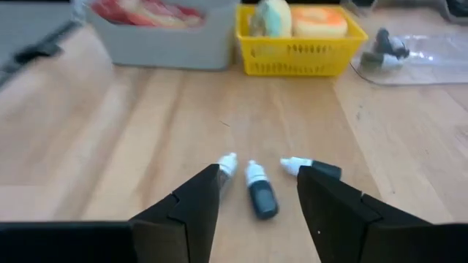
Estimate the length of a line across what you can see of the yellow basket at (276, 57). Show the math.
True size ≈ 14.4 cm
Edge pixels: (239, 40), (364, 41)
Size in the image = √((364 - 239)² + (41 - 40)²) = 125 px
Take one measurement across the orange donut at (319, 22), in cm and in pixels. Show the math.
True size ≈ 6.9 cm
Edge pixels: (292, 22), (346, 22)
Size in the image = 346 - 292 = 54 px
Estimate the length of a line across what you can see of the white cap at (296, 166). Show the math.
True size ≈ 1.5 cm
Edge pixels: (296, 157), (296, 175)
Size in the image = 175 - 157 = 18 px
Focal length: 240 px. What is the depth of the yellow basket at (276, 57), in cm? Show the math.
Depth = focal length · true size / size in the image = 240 · 14.4 / 125 = 27.6 cm
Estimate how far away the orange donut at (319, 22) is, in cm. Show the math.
Depth = focal length · true size / size in the image = 240 · 6.9 / 54 = 30.7 cm
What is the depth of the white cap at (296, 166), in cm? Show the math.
Depth = focal length · true size / size in the image = 240 · 1.5 / 18 = 20.0 cm
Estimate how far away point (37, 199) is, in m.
0.188
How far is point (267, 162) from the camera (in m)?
0.214
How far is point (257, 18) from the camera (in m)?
0.307
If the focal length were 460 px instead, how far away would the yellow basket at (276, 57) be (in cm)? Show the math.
Depth = focal length · true size / size in the image = 460 · 14.4 / 125 = 53.0 cm
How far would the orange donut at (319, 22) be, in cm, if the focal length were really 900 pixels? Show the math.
Depth = focal length · true size / size in the image = 900 · 6.9 / 54 = 115.0 cm
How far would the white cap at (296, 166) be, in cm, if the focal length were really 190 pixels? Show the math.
Depth = focal length · true size / size in the image = 190 · 1.5 / 18 = 15.8 cm
